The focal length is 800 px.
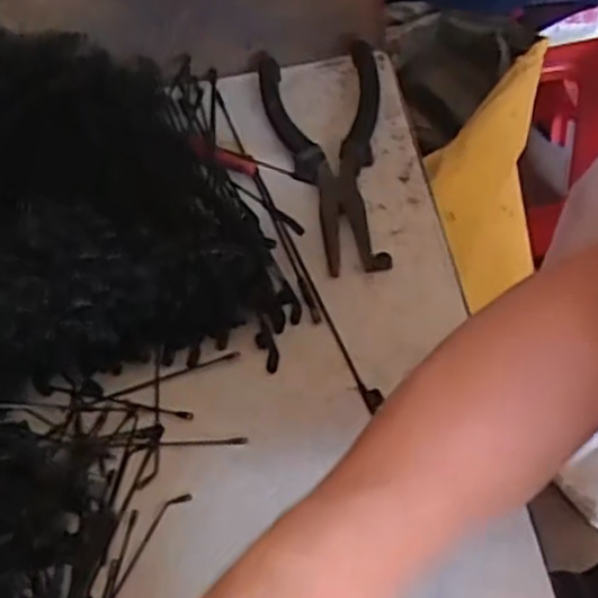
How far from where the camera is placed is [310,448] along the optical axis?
37.6cm

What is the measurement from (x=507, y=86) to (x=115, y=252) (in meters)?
0.441

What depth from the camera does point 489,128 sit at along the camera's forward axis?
68.0 centimetres

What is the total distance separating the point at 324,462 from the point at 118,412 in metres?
0.106

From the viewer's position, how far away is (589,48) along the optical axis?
1.005 metres

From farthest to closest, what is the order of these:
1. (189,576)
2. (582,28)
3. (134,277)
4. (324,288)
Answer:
(582,28) > (324,288) > (134,277) > (189,576)

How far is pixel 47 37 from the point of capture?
1.674 feet

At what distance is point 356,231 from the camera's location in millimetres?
451

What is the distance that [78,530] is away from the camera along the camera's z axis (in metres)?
0.367

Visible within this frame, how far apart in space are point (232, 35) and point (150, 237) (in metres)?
0.196

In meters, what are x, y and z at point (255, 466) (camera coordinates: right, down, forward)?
(-0.020, 0.077, 0.377)

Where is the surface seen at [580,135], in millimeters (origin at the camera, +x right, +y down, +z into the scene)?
(401, -233, 1121)

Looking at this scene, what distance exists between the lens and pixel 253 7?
20.66 inches

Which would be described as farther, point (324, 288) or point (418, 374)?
point (324, 288)

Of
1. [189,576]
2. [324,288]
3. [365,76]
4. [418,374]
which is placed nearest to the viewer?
[418,374]

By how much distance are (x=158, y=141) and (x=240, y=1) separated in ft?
0.380

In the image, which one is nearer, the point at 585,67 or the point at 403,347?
the point at 403,347

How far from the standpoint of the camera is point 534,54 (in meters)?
0.710

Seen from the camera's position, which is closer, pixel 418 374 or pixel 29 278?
pixel 418 374

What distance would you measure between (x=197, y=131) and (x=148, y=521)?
24.4cm

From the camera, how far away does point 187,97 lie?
1.776 ft

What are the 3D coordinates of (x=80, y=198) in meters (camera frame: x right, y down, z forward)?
(-0.113, -0.052, 0.420)

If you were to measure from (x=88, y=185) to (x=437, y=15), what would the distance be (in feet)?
1.592
